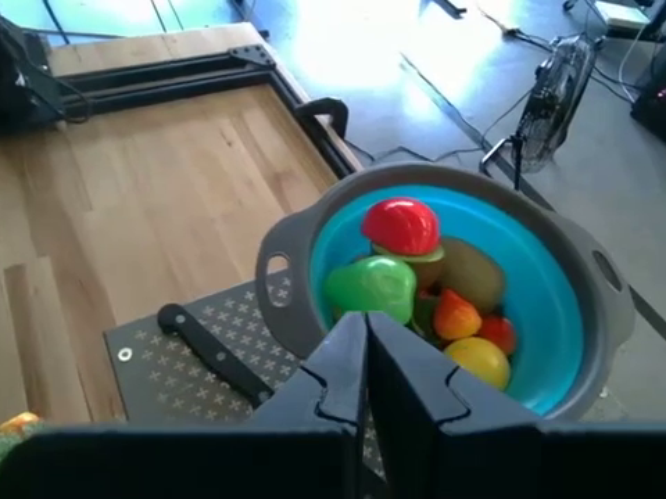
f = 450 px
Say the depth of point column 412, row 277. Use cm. 28.9
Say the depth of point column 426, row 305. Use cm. 31.7
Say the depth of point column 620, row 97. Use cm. 265.0
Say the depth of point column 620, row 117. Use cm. 252.6
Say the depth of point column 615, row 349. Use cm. 26.6
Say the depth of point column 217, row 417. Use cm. 28.3
